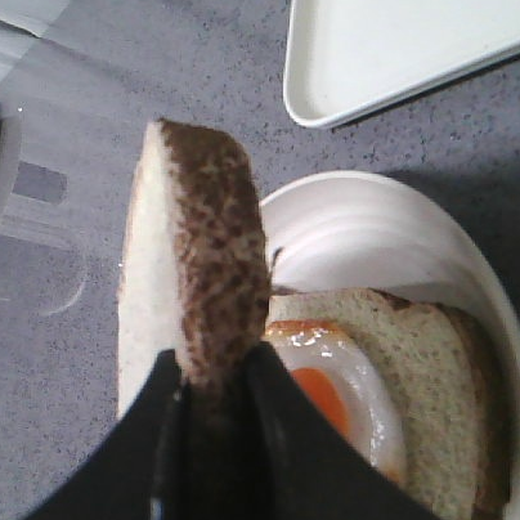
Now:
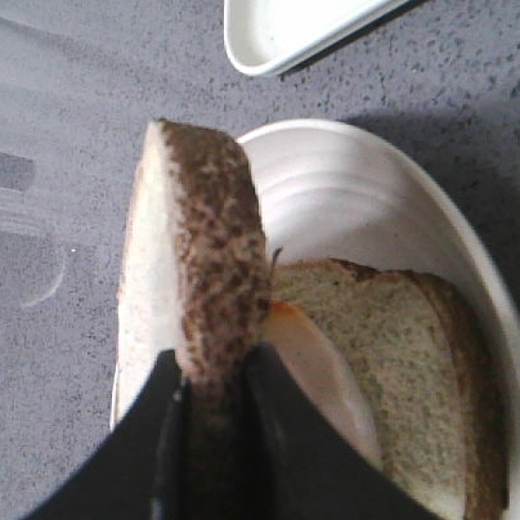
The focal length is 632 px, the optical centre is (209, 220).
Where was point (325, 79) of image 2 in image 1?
[371, 135]
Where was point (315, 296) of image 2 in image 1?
[356, 320]
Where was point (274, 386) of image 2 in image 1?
on the gripper
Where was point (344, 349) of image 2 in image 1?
[378, 365]
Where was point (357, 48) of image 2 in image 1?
[402, 113]
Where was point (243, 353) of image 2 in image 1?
on the gripper
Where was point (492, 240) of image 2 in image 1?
[509, 284]
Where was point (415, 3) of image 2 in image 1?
[455, 80]
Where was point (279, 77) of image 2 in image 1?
[330, 130]
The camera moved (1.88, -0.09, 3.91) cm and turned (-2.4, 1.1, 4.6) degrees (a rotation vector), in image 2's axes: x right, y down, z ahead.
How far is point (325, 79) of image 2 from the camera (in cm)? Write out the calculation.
In image 1: (371, 135)
Lens distortion: small
Without the rotation = (371, 135) rotated by (2.4, -1.1, -4.6) degrees = (351, 96)
Disparity in x = 351 − 325 = 26 px
Pixels from centre = 351 − 209 = 142 px
Depth = (focal length × move right − pixels from centre × move ahead) / disparity = (632 × 1.88 − 142 × 3.91) / 26 = (1188.16 − 555.22) / 26 = 632.94 / 26 = 24.3 cm
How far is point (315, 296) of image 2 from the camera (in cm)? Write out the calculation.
In image 1: (356, 320)
Lens distortion: small
Without the rotation = (356, 320) rotated by (2.4, -1.1, -4.6) degrees = (349, 281)
Disparity in x = 349 − 315 = 34 px
Pixels from centre = 349 − 209 = 140 px
Depth = (focal length × move right − pixels from centre × move ahead) / disparity = (632 × 1.88 − 140 × 3.91) / 34 = (1188.16 − 547.4) / 34 = 640.76 / 34 = 18.8 cm
